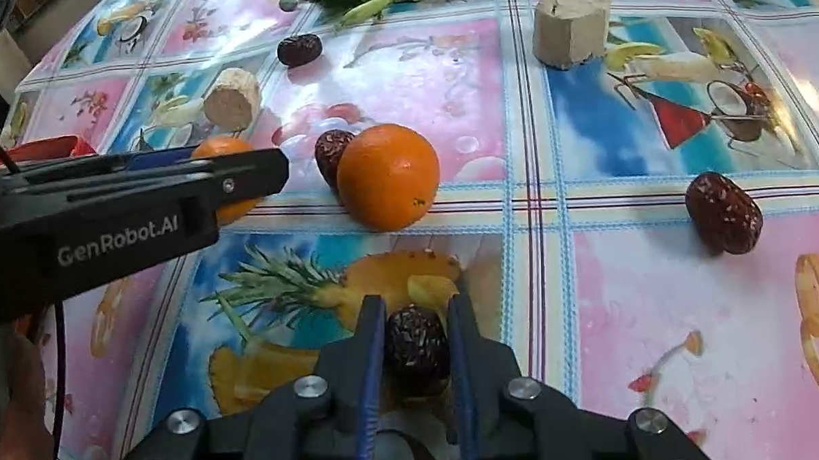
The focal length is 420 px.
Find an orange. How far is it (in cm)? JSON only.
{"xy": [389, 171], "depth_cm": 12.5}
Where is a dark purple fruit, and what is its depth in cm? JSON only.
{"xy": [726, 214], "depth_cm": 10.2}
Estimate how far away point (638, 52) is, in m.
0.175
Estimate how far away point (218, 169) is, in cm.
12.7
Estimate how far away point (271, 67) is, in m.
0.235
